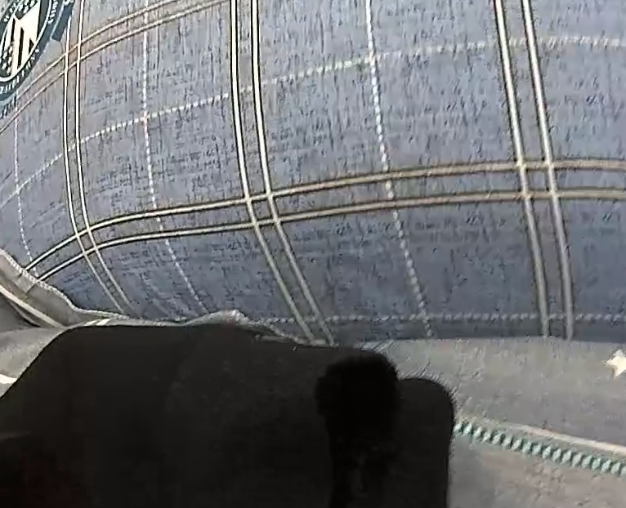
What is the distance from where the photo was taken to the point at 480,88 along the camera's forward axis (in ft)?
0.823

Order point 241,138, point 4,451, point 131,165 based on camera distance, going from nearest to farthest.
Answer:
point 4,451, point 241,138, point 131,165

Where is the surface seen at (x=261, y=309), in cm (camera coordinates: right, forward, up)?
(-3.4, 33.3, -3.7)

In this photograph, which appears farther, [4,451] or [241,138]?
[241,138]

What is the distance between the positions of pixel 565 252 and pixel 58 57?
39.7 centimetres

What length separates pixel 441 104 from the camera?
10.22 inches

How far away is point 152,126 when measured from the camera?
331mm

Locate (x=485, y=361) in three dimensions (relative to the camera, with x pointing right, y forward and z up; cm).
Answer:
(8.9, 24.8, -5.3)

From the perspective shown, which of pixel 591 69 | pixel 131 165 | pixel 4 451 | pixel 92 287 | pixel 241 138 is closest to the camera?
pixel 4 451

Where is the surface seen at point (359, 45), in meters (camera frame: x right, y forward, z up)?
(0.024, 0.273, 0.122)

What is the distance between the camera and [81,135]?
0.357m

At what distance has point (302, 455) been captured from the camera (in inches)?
4.49

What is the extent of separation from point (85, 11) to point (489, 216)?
13.47 inches

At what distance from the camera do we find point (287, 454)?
0.115 m

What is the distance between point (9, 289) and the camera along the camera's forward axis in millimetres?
407

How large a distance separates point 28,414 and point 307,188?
0.629 ft

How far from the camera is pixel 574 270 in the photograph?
0.246m

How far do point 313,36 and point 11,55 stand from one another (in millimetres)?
305

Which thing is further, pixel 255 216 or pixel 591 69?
pixel 255 216

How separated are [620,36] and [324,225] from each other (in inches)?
7.99

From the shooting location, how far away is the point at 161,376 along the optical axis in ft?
0.465

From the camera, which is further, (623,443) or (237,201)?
(237,201)

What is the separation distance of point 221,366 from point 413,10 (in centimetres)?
22.6
